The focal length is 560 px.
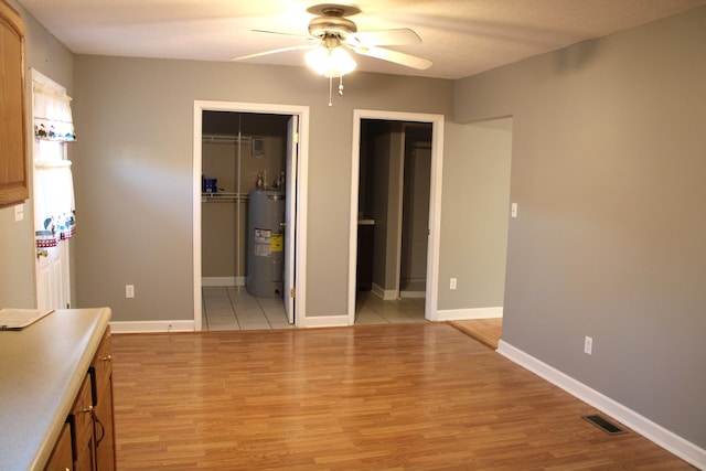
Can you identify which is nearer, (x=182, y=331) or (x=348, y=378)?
(x=348, y=378)

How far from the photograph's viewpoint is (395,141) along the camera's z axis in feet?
21.1

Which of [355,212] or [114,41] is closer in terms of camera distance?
[114,41]

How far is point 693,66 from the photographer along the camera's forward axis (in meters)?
2.98

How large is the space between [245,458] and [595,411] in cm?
219

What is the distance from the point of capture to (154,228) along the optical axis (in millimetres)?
4910

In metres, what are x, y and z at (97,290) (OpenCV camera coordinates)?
(-2.21, 0.48, 4.86)

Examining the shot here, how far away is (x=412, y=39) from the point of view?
2922 mm

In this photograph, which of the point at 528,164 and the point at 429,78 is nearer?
the point at 528,164

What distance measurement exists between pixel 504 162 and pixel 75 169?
398cm

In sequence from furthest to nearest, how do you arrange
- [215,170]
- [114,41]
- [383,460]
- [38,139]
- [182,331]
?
[215,170], [182,331], [114,41], [38,139], [383,460]

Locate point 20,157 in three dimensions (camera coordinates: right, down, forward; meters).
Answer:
(-1.31, -0.31, 2.22)

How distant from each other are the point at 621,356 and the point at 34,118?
3883 millimetres

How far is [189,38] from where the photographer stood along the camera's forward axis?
4.00 meters

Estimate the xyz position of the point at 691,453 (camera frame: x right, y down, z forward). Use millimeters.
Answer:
(1781, 1151, 2967)

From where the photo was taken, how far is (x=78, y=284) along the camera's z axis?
4.82 meters

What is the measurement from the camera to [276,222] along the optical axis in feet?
20.8

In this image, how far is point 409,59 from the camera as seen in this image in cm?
324

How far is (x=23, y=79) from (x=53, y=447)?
1.56 m

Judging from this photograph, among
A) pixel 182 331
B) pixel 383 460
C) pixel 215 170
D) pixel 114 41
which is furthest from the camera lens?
pixel 215 170

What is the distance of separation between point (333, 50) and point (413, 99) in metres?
2.30

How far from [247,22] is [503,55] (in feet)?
6.47

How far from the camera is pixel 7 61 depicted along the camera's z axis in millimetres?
2033
